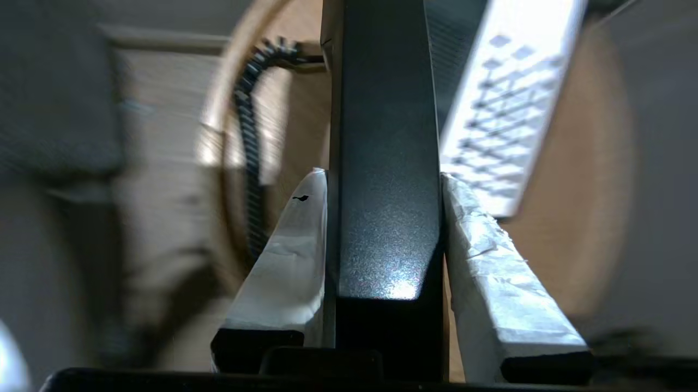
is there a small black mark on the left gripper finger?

yes, there's a small black mark near its tip.

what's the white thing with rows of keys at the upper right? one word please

keyboard

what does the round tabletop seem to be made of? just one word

wood

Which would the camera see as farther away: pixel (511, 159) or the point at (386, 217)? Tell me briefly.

It's pixel (511, 159).

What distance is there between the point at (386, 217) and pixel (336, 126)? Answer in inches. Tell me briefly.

Looks like 1.3in.

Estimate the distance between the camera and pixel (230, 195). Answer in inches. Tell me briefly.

Roughly 9.8in from the viewpoint.

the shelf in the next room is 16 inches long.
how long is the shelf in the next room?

it's 16 inches long.

